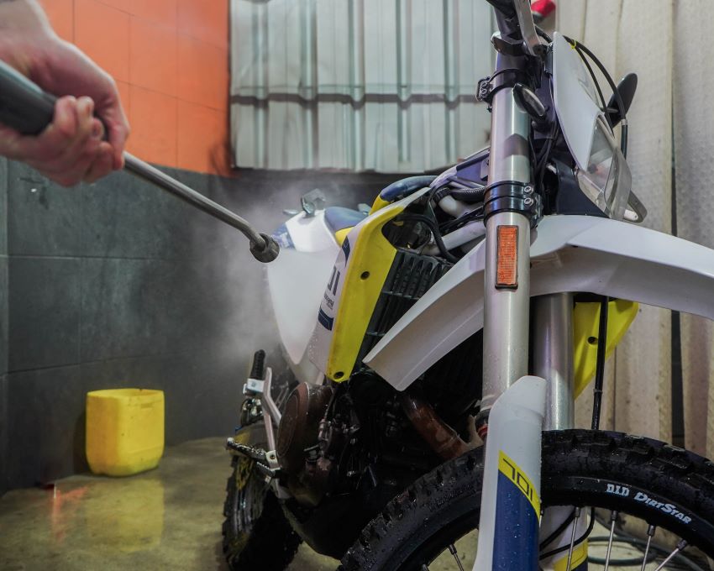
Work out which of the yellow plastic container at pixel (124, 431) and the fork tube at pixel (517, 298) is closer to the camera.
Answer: Closer: the fork tube
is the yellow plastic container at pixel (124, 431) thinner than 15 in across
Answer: Yes
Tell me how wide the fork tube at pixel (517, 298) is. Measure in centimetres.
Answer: Close to 5.4 cm.
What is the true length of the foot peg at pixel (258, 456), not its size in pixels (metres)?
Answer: Estimated 0.111 m.
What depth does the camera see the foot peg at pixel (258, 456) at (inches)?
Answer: Somewhere near 63.2 in.
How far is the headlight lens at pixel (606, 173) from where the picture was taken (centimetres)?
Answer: Approximately 118.8 cm.
